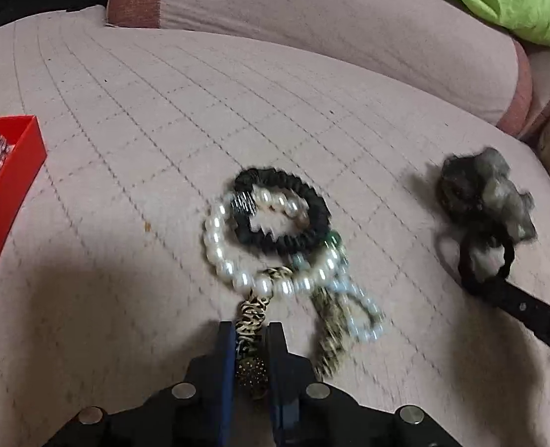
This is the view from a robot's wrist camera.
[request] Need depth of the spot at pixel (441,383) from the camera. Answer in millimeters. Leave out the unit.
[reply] 130
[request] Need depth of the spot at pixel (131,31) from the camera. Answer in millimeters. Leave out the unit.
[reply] 303
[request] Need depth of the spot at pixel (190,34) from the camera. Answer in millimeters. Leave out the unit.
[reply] 321
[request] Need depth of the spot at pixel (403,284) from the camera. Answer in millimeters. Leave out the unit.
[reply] 163
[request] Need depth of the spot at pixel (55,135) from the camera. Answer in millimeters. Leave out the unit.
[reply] 161
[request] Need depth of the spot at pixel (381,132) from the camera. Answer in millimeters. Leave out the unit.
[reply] 258
